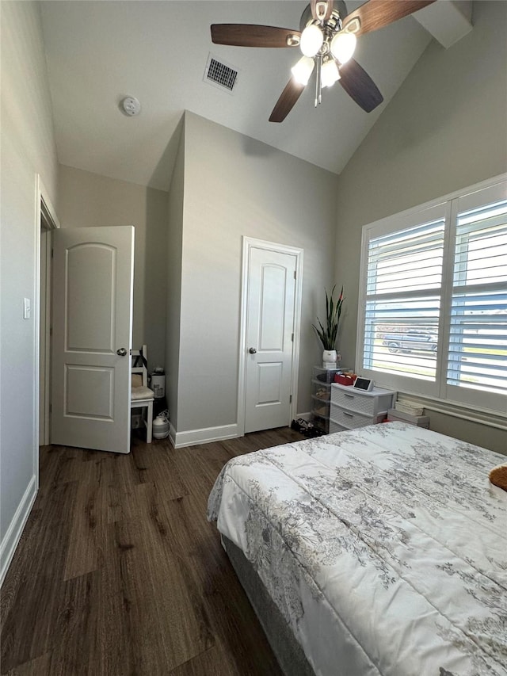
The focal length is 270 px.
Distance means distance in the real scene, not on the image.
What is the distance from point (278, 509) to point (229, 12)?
3185 mm

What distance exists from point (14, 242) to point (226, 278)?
164 cm

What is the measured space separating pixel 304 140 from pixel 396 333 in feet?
7.51

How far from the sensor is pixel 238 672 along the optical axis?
961mm

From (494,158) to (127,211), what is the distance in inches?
133

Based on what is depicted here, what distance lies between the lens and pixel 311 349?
133 inches

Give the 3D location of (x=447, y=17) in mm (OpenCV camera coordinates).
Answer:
(1470, -2435, 2051)

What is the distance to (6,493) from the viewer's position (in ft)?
4.44

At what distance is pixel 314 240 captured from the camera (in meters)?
3.28

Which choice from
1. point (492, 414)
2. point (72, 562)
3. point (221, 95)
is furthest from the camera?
point (221, 95)

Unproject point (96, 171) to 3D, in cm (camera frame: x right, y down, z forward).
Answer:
(-171, -180, 293)

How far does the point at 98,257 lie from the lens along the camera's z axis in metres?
2.43

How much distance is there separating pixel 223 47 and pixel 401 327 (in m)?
2.79

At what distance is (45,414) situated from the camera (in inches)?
98.4

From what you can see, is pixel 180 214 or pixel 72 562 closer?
pixel 72 562

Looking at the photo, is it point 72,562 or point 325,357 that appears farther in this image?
point 325,357

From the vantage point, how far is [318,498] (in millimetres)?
1008

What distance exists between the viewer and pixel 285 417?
3.23 m

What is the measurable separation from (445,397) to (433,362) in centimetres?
29

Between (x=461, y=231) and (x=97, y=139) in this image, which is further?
(x=97, y=139)

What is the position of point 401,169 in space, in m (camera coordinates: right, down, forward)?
(1.42, -1.61, 2.60)

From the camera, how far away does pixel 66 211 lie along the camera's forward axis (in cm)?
284

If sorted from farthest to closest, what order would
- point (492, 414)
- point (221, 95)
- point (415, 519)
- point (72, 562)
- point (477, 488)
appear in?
point (221, 95), point (492, 414), point (72, 562), point (477, 488), point (415, 519)
